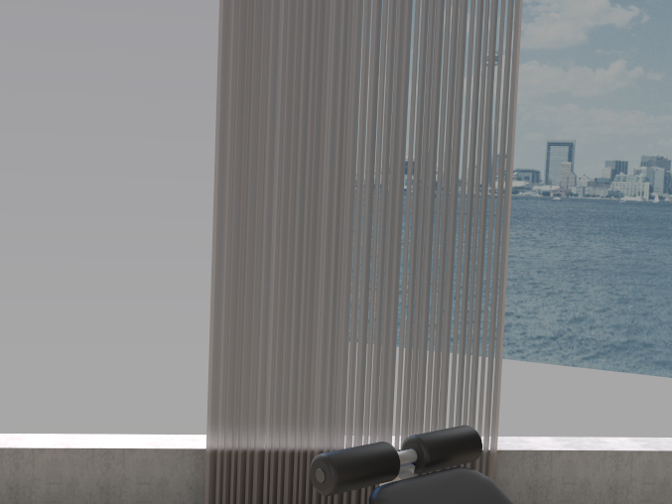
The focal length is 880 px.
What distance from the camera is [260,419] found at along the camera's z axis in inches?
128

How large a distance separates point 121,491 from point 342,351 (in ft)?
3.24

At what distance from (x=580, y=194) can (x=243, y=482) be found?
97.7 ft

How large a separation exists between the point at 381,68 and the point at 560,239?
29687 mm

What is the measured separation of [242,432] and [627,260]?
1172 inches

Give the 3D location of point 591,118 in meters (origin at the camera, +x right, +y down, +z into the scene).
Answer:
(8.85, -4.65, 31.29)

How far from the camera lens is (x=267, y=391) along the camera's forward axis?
3.25 m

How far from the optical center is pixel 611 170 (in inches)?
1226

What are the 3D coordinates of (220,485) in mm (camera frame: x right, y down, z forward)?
(-430, 872, 3262)

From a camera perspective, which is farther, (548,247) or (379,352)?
(548,247)

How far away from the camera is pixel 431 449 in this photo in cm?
187

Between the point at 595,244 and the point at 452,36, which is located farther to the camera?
the point at 595,244

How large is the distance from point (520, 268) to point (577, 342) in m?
3.27

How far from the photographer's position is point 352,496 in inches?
131

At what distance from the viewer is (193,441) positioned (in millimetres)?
3383

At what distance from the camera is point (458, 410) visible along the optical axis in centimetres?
337

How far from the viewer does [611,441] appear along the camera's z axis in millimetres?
3700

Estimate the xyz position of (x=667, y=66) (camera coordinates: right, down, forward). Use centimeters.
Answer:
(1110, -621, 3035)

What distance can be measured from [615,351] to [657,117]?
8154 mm

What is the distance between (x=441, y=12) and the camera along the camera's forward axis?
3.25m
